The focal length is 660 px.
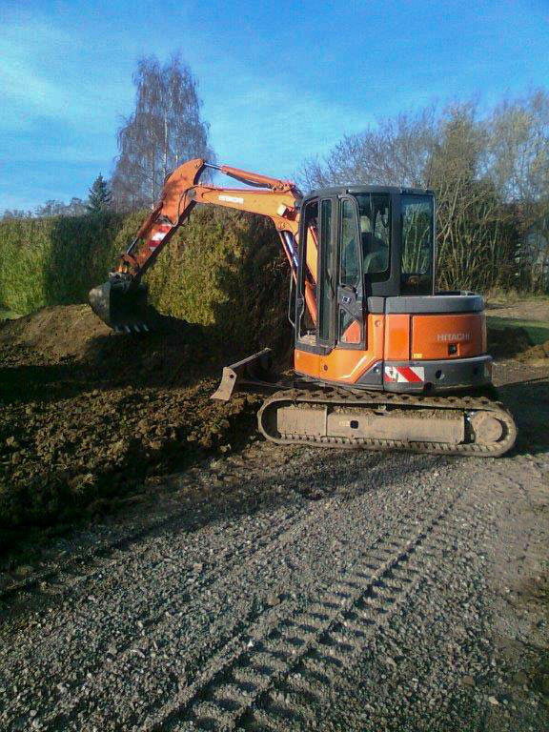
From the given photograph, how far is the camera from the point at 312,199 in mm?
6879

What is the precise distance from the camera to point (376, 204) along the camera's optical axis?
6461 mm

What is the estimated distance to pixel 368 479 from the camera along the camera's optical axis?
5.80 m

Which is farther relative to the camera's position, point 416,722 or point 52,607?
point 52,607

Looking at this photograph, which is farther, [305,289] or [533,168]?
[533,168]

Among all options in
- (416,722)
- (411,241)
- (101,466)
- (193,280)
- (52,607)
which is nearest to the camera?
(416,722)

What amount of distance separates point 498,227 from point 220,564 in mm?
19857

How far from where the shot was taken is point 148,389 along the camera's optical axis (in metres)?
8.88

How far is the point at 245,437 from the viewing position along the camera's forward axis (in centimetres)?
723

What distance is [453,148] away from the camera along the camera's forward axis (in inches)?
798

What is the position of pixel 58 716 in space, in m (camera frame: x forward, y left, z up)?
(2.64, 0.86, -1.39)

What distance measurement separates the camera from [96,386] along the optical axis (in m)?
8.93

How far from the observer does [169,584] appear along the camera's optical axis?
376 centimetres

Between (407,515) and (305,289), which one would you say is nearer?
(407,515)

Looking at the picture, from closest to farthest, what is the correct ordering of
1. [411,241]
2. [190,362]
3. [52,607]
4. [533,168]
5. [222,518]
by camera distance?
[52,607] < [222,518] < [411,241] < [190,362] < [533,168]

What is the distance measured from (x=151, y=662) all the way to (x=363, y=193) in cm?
479

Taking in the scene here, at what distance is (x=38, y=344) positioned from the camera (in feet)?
38.1

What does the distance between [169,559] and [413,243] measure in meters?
4.16

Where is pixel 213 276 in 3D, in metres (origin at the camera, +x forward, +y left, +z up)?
(12.88, 1.18, 1.73)

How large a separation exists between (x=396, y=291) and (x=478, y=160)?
16.4 metres

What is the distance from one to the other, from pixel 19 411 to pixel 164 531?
12.2 feet

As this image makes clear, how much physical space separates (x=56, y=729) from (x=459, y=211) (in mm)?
20263

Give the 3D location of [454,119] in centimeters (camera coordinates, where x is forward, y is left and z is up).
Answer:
(2064, -559, 766)
